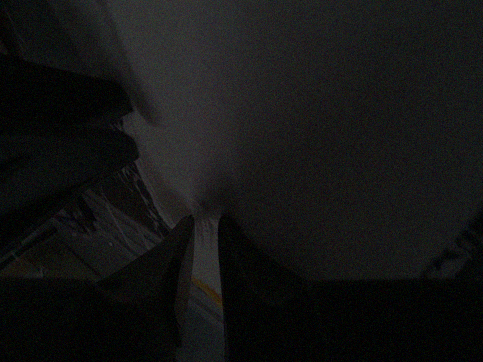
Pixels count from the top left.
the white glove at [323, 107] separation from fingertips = 7.6 centimetres.
